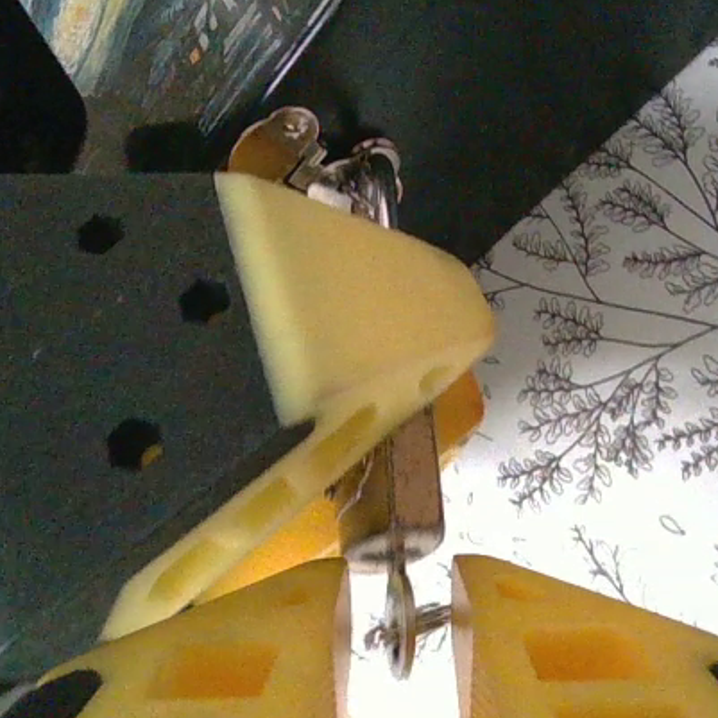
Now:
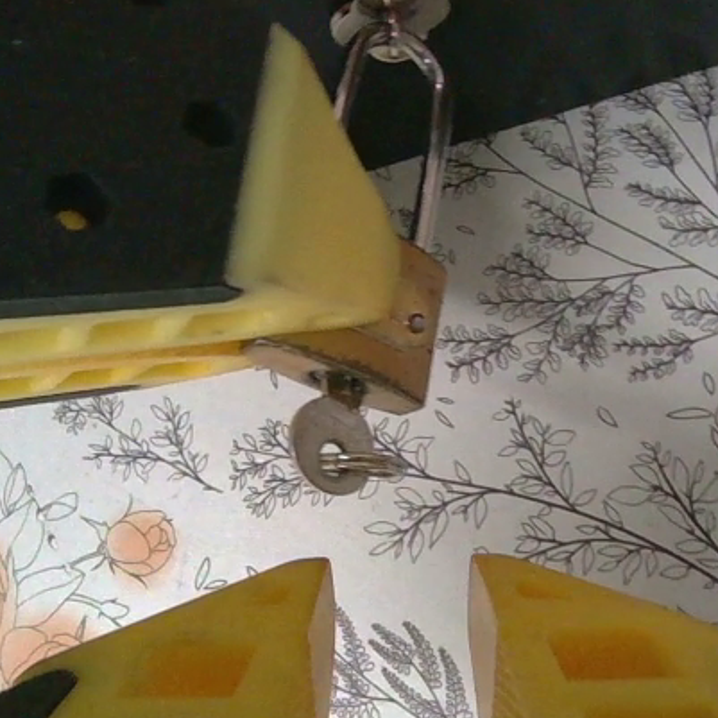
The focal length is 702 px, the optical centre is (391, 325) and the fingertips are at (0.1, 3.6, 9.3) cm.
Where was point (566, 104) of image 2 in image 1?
[540, 192]
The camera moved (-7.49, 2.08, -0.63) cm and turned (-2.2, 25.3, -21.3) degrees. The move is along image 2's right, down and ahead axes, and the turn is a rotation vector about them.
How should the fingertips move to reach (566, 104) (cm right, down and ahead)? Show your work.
In image 1: (540, 192)
Lens distortion: small
Without the rotation = (540, 192) rotated by (2.2, -25.3, 21.3) degrees = (276, 171)
Disparity in x = 276 - 566 = -290 px
Pixels from centre = 276 - 391 = -115 px
Depth = (focal length · move right - pixels from centre · move ahead) / disparity = (702 · (-7.49) - (-115) · (-0.63)) / (-290) = (-5257.98 - 72.45) / (-290) = -5330.43 / (-290) = 18.4 cm
Right of the camera = (x - centre x) · depth / focal length = (566 - 391) · 18.4 / 702 = 4.6 cm
Down from the camera = (y - centre y) · depth / focal length = (104 - 325) · 18.4 / 702 = -5.8 cm
Offset = (right, down, depth) - fingertips = (4.6, -5.8, 18.4) - (0.1, 3.6, 9.3) = (4.5, -9.4, 9.1) cm
Between the fingers? no
